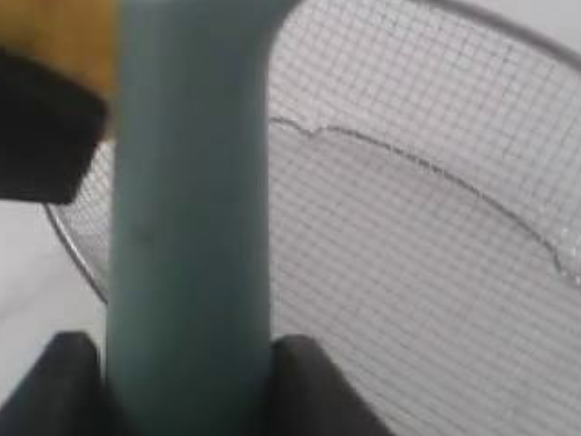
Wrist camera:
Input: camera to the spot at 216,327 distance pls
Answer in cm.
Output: Approximately 10 centimeters
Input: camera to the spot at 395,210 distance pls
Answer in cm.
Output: Approximately 43 centimeters
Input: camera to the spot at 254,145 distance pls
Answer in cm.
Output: Approximately 10 centimeters
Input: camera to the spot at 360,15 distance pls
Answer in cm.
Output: Approximately 42 centimeters
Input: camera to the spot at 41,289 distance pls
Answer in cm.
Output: Approximately 40 centimeters
